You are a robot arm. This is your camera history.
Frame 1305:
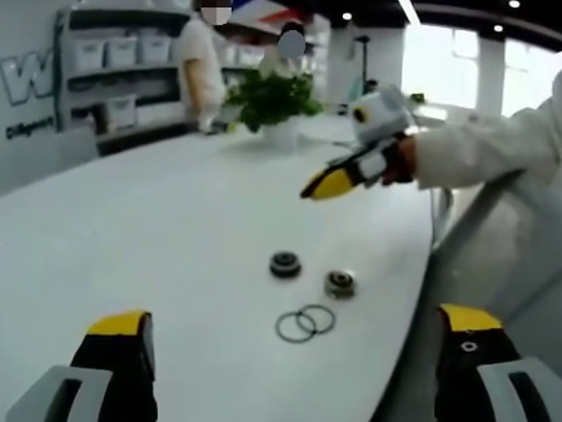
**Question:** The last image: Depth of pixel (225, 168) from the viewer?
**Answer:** 780 mm

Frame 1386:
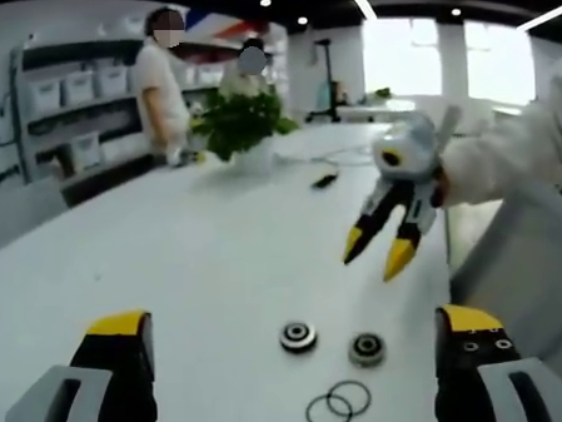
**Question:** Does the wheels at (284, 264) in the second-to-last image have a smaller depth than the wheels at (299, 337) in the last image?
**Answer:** no

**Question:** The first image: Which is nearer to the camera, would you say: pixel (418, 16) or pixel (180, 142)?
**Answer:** pixel (180, 142)

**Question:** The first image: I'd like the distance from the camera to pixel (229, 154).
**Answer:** 931 mm

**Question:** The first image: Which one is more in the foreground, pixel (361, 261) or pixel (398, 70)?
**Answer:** pixel (361, 261)

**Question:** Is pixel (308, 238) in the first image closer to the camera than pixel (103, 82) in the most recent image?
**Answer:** yes

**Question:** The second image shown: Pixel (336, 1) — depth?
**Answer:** 3624 mm

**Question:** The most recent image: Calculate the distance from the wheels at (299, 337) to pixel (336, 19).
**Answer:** 5915 mm

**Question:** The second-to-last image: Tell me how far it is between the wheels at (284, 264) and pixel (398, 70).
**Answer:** 5544 mm

